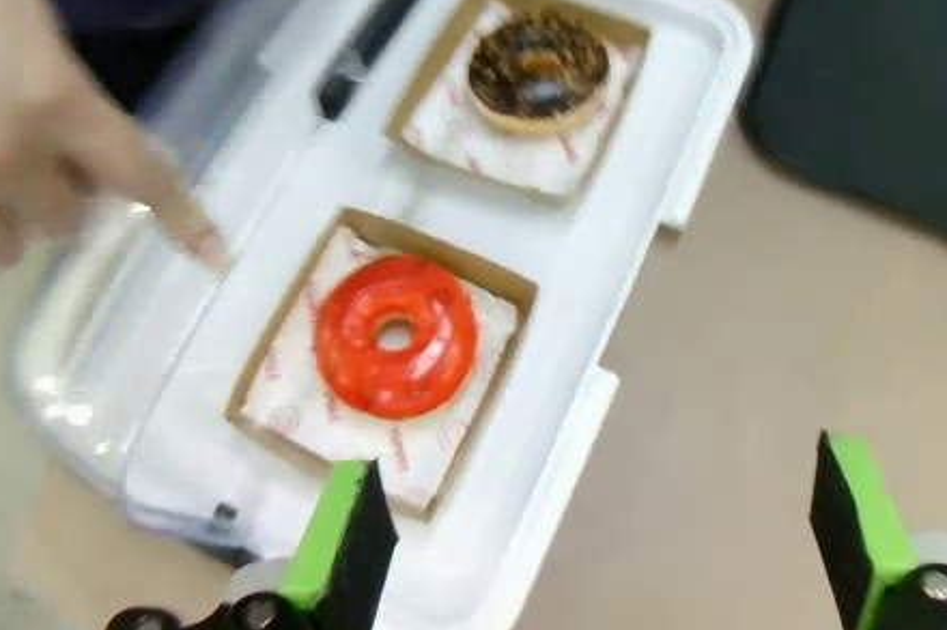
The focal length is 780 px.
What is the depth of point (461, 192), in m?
0.483
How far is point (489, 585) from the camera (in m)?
0.381
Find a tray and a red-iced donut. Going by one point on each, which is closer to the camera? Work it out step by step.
Tray: pixel (136, 342), depth ≈ 27.6 cm
Red-iced donut: pixel (407, 293), depth ≈ 41.5 cm
Compare the depths: 27.6 < 41.5
Closer to the camera: tray
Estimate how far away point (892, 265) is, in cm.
46.6
